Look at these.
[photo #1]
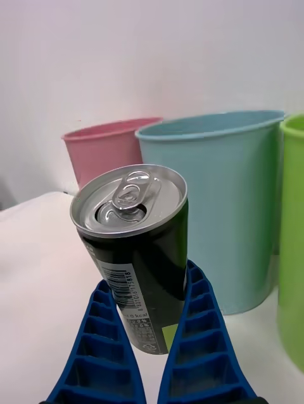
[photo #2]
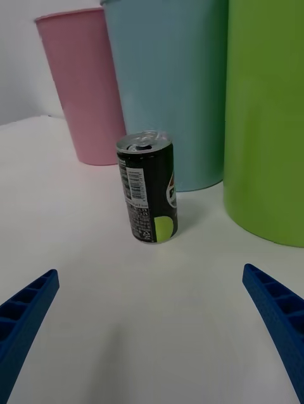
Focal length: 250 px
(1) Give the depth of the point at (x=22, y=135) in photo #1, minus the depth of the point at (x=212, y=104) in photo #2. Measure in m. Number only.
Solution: 0.572
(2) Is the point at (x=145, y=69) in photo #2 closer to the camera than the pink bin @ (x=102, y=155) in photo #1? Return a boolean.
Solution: true
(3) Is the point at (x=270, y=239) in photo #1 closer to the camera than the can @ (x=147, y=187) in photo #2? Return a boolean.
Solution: false
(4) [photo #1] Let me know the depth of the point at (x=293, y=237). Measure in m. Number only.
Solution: 0.198
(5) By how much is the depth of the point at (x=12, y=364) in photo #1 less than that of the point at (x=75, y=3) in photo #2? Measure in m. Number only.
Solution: 0.219
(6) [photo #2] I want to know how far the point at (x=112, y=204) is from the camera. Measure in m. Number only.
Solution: 0.331
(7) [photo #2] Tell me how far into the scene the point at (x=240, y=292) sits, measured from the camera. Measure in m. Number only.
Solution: 0.200
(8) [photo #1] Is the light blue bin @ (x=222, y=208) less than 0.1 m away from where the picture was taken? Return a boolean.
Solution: false
